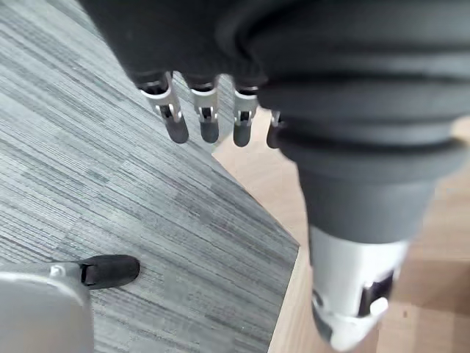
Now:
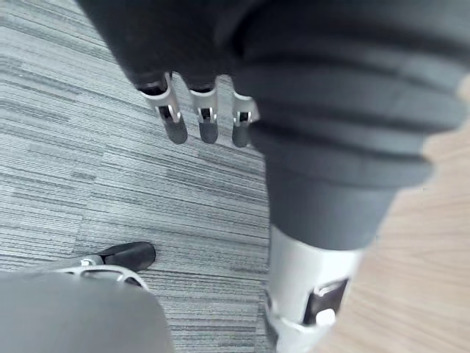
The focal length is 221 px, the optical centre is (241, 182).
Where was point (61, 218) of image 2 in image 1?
[60, 210]
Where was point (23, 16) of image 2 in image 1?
hidden
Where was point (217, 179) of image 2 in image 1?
[221, 215]
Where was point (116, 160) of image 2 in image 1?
[133, 170]
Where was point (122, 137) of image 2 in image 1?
[146, 151]
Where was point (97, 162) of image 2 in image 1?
[115, 167]
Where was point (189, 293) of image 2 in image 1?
[154, 330]
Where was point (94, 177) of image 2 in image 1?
[107, 180]
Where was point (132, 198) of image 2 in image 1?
[135, 211]
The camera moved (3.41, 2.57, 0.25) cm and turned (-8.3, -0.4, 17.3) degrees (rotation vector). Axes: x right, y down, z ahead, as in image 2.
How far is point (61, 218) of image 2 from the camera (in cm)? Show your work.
In image 1: (60, 210)
Lens distortion: small
Corrected for the turn = (60, 210) rotated by (8.3, 0.4, -17.3) degrees = (78, 229)
Shift in x = 78 − 61 = 17 px
Pixels from centre = 78 − 241 = -163 px
Depth = (focal length × move right − pixels from centre × move ahead) / shift = (221 × 3.41 − (-163) × 0.25) / 17 = (753.61 − (-40.75)) / 17 = 794.36 / 17 = 46.7 cm
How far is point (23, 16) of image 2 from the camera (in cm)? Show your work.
In image 1: hidden, so can't triangulate
Depth ≈ 52.6 cm
